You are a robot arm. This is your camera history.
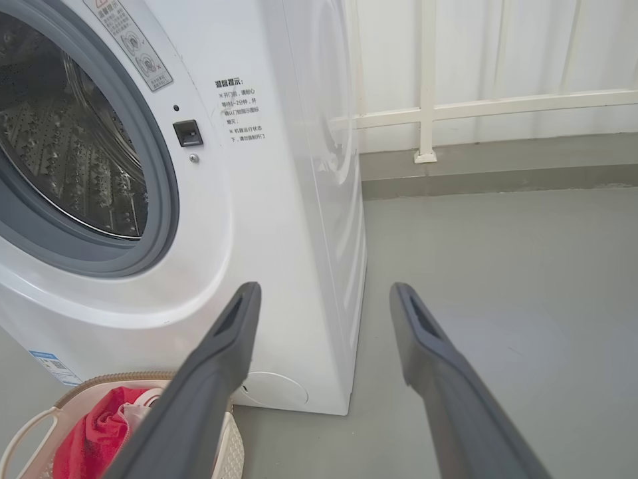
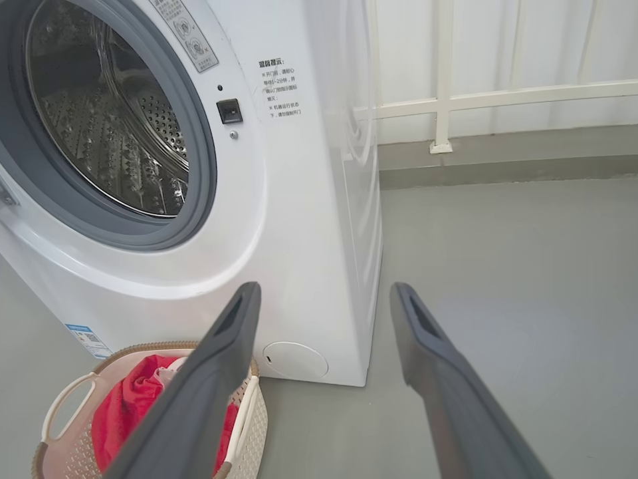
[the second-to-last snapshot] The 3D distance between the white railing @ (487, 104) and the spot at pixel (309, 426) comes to 985 millimetres.
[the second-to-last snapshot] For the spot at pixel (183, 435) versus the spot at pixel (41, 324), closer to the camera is the spot at pixel (183, 435).
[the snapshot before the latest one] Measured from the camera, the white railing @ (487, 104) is 961 millimetres away.
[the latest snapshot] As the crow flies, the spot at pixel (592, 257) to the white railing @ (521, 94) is 552 millimetres.
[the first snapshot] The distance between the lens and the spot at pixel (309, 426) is 487 millimetres.
